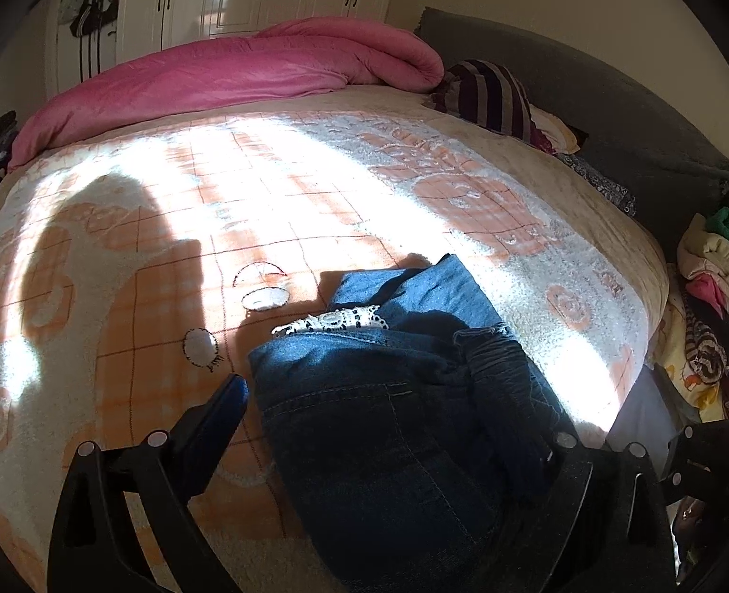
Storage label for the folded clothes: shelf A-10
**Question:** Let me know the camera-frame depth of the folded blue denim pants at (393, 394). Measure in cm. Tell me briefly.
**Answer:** About 13.0 cm from the camera.

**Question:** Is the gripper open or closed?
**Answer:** It is open.

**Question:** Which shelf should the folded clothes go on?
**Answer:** The folded clothes should go on shelf A-10.

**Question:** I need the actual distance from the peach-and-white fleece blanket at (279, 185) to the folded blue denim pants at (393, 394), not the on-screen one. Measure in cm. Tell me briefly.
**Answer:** roughly 27.7 cm

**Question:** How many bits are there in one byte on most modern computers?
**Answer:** Eight bits

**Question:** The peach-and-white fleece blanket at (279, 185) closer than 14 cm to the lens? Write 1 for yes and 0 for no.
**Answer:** 0

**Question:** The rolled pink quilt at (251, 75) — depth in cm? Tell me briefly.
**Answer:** Depth: 53.0 cm.

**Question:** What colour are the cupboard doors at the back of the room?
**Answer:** The cupboard doors are white.

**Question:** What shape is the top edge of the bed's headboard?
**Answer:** The top edge of the headboard looks curved.

